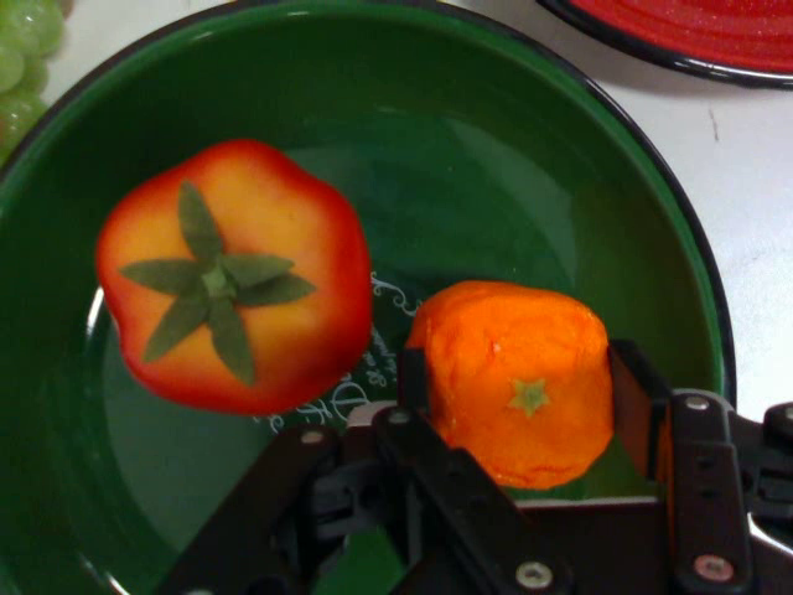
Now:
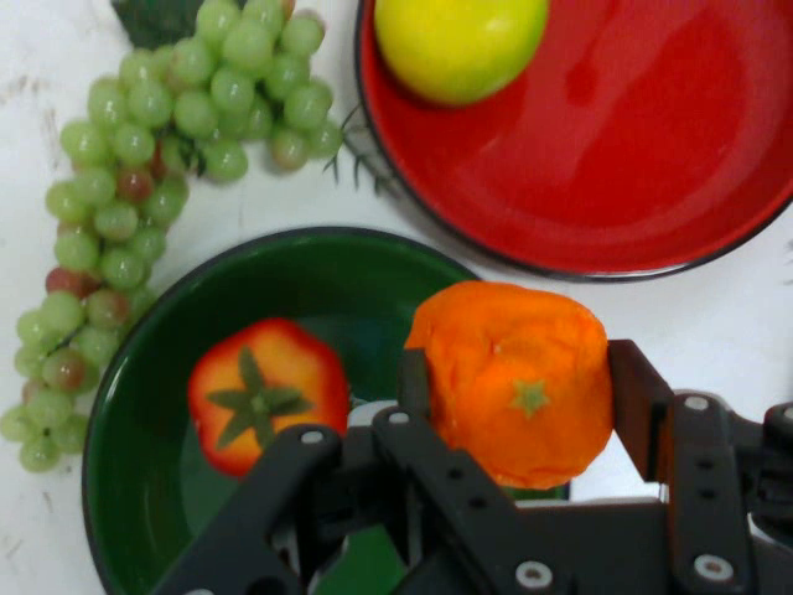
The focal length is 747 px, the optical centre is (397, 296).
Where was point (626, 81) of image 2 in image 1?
out of view
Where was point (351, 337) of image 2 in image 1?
[366, 183]
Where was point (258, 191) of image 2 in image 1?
out of view
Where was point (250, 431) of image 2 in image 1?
[204, 331]
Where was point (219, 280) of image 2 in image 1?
[150, 81]
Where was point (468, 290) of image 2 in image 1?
moved
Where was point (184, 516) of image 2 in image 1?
[112, 452]
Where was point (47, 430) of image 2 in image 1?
out of view
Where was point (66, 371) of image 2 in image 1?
out of view
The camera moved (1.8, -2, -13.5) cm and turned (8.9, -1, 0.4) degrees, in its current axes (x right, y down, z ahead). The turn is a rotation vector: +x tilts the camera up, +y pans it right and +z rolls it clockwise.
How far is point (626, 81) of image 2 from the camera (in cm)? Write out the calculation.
In image 1: out of view, so can't triangulate
Depth by eye ≈ 39.9 cm
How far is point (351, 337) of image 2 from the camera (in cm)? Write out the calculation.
In image 1: (366, 183)
Lens distortion: small
With the camera's turn undone = (366, 183) rotated by (-8.9, 1, -0.4) degrees = (379, 300)
Disparity in y = 300 − 337 = -37 px
Pixels from centre = 300 − 296 = 4 px
Depth = (focal length × move down − pixels from centre × move ahead) ÷ disparity = (747 × (-2) − 4 × (-13.5)) ÷ (-37) = (-1494 − (-54)) ÷ (-37) = -1440 ÷ (-37) = 38.9 cm
